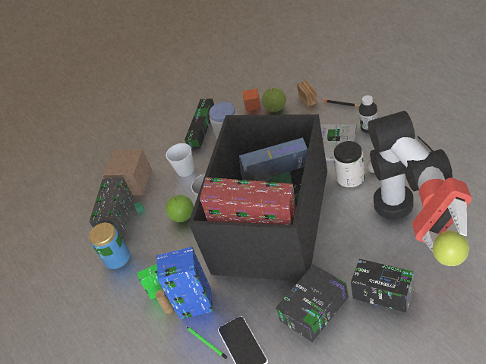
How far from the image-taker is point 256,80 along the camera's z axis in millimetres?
2095

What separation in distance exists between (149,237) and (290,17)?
1.100 meters

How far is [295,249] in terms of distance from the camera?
1.398 metres

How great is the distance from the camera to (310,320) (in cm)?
135.1

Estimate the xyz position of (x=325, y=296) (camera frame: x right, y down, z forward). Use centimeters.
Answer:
(19.1, 26.6, 138.4)

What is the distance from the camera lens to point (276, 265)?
57.79 inches

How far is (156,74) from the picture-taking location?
224.4 cm

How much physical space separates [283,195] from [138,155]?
63.7 cm

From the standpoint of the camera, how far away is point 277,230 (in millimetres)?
1357

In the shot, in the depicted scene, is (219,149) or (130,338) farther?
(219,149)

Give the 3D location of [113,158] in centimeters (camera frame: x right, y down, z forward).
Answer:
(-39.6, -7.3, 182.6)

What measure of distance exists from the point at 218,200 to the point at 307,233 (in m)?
0.254

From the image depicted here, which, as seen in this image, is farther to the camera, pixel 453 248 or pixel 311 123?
pixel 311 123

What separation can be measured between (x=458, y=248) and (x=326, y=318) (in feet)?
1.234

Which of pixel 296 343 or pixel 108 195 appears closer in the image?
pixel 296 343

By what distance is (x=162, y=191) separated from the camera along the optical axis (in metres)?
1.819

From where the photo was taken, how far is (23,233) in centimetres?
182.0
